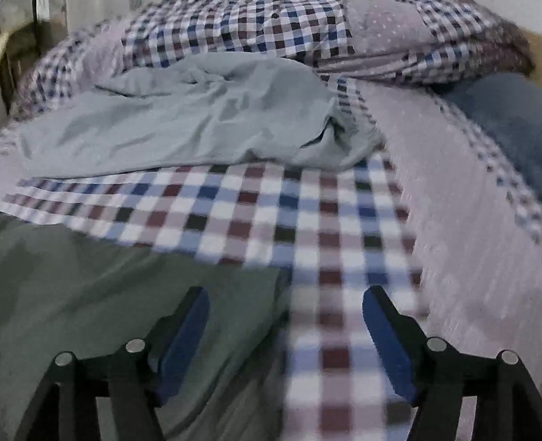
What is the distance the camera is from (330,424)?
5.81 inches

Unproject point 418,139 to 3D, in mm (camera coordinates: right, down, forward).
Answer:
(279, -155, 448)

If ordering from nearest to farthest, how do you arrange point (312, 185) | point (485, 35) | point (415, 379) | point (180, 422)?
1. point (415, 379)
2. point (180, 422)
3. point (312, 185)
4. point (485, 35)

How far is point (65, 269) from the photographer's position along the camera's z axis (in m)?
0.205

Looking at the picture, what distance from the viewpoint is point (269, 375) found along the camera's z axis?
0.581 feet

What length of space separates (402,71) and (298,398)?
0.776 m

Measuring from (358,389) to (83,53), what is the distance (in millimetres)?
1043

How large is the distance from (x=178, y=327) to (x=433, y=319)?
0.229 m

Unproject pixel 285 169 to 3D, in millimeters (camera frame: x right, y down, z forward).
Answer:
(19, -68, 362)

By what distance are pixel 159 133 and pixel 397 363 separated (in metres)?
0.470

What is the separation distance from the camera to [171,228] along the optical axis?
0.286 metres

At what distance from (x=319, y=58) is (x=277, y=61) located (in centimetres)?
22.8

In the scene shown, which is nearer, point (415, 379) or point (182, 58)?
point (415, 379)

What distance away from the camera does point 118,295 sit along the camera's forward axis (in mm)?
199

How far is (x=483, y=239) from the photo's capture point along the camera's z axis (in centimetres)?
28.4

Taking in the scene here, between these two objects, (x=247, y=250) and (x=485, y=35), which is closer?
(x=247, y=250)

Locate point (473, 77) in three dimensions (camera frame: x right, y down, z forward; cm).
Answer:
(60.6, -43.6, 57.5)

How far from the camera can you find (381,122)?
1.589ft

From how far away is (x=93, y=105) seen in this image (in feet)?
1.605

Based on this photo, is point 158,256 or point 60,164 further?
point 60,164

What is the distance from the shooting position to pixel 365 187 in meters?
0.349

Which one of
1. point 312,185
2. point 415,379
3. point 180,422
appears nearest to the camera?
point 415,379

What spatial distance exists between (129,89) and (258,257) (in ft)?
1.971
